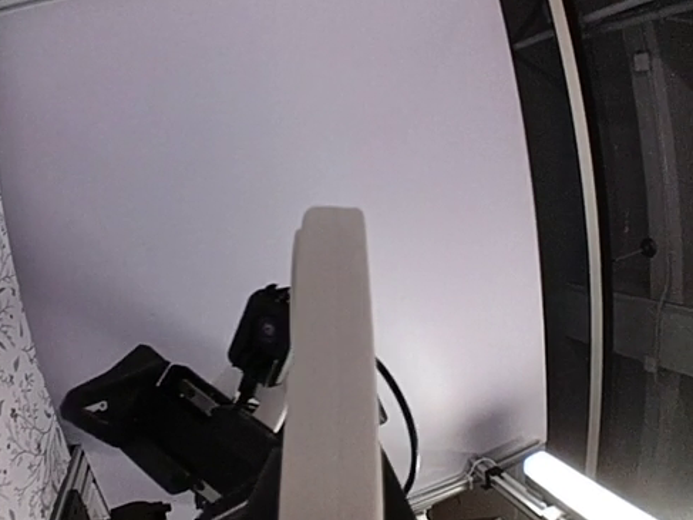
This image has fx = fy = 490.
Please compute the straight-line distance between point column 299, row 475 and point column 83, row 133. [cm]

Roughly 72.0 cm.

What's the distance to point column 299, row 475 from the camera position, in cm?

Around 6.5 cm.

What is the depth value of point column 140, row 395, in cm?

Estimated at 26.5 cm.

